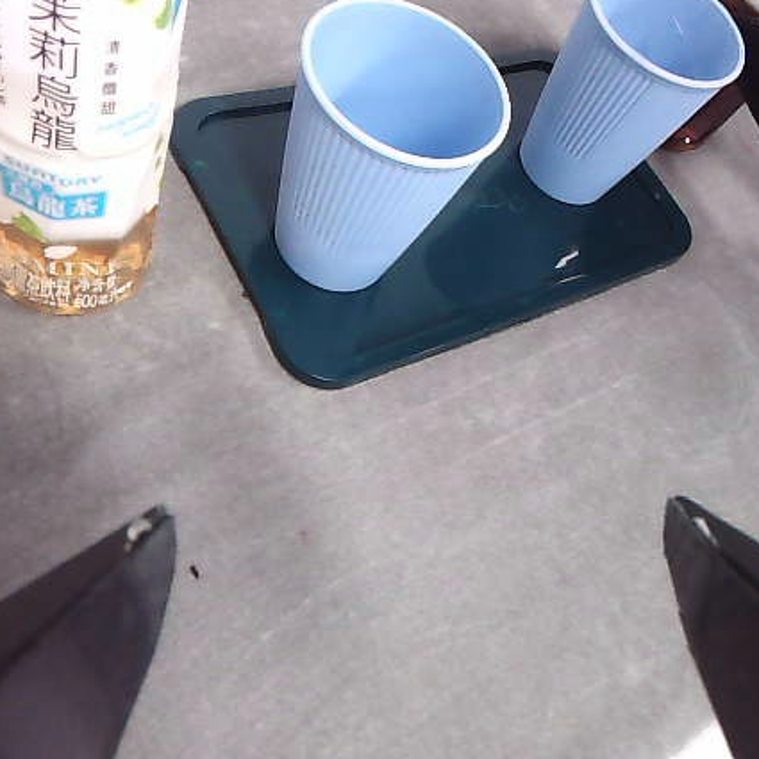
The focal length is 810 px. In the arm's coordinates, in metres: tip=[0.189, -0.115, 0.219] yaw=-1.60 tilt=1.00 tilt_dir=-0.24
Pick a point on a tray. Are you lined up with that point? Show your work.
Tray: at (374, 341)
Going straight down, the gripper lands at: (251, 736)
Offset right in the picture ≈ 0.036 m
Offset up in the picture ≈ 0.163 m
Picture right, in the arm's axes = (cos(yaw), sin(yaw)) = (cos(-1.60), sin(-1.60)) = (-0.029, -1.000)
Picture up, in the arm's axes = (-sin(yaw), cos(yaw)) = (1.000, -0.029)
Move = offset right × picture right + offset up × picture up = 0.036 × (-0.029, -1.000) + 0.163 × (1.000, -0.029) = (0.162, -0.041) m
Goal = tip + move = (0.189, -0.115) + (0.162, -0.041) = (0.351, -0.156) m
Distance to move = √(0.162² + (-0.041)²) = 0.167 m
Lined up (within 0.02 m)? 0.167 ≥ 0.02, so no
